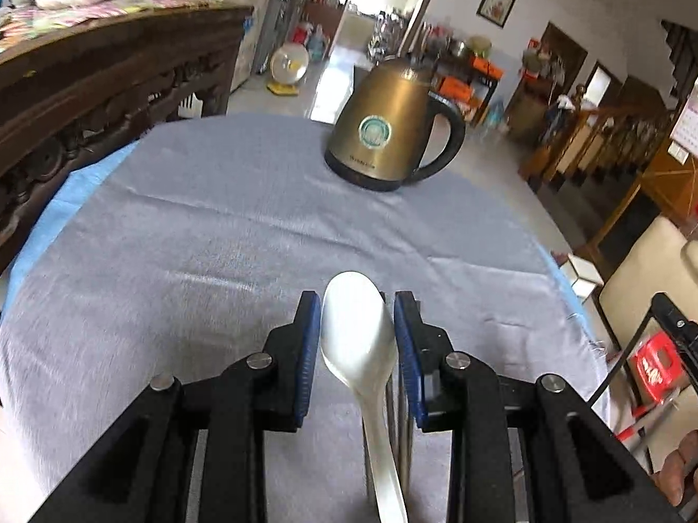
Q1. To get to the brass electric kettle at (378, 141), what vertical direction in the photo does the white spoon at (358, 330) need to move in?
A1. up

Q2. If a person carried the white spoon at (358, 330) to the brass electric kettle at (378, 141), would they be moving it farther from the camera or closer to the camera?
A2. farther

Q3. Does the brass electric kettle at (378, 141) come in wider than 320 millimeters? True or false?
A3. false

